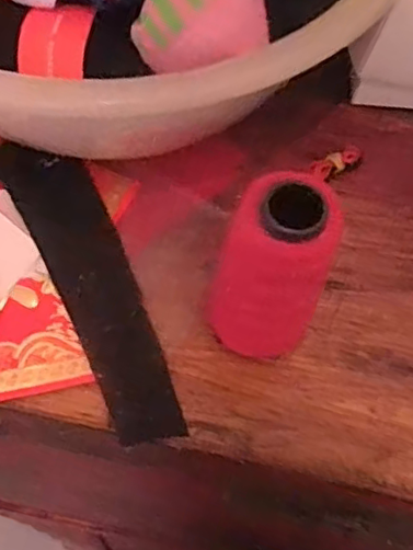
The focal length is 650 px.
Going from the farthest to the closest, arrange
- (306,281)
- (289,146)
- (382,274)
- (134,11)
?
(289,146) → (382,274) → (134,11) → (306,281)

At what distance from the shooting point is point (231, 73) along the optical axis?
11.74 inches

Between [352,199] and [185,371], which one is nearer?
[185,371]

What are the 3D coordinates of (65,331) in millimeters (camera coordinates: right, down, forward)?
(-74, 31, 340)

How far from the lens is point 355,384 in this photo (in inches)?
13.39

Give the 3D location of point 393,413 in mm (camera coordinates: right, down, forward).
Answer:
(97, 72, 333)

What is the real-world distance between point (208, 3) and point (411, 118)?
0.592 ft

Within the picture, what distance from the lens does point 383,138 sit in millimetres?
421

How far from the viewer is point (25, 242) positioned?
0.354 metres

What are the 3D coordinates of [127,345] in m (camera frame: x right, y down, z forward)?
(-0.041, 0.037, 0.333)

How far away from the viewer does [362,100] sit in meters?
0.423

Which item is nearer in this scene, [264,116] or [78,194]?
[78,194]

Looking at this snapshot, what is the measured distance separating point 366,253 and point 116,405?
167 mm

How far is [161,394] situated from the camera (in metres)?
0.327

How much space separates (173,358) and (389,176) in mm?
177

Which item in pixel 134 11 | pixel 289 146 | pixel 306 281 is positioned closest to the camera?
pixel 306 281

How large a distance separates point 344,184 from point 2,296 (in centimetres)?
20.9

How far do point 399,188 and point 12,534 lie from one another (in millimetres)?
1098

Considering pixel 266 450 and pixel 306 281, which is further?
pixel 266 450

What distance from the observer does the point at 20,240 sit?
0.354m

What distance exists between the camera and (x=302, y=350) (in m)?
0.347

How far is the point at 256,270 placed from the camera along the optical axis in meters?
0.281
